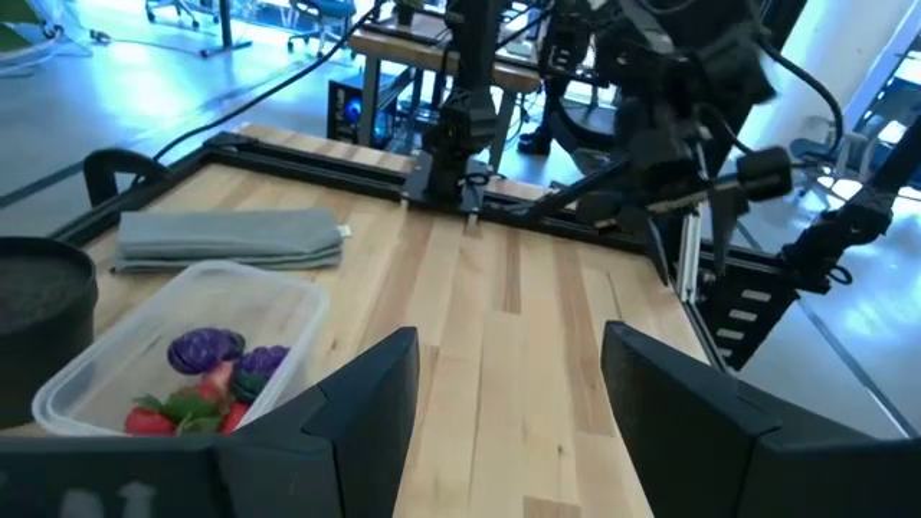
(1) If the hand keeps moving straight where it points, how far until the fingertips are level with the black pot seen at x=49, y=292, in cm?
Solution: 21.0
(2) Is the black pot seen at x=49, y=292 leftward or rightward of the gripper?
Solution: left
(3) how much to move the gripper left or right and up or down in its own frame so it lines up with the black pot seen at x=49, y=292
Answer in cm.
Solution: 31.3 left; 7.9 down
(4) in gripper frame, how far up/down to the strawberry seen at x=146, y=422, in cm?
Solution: 15.8 down
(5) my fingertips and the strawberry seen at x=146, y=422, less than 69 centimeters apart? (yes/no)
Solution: yes
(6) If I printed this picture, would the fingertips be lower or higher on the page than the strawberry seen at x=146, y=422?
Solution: higher
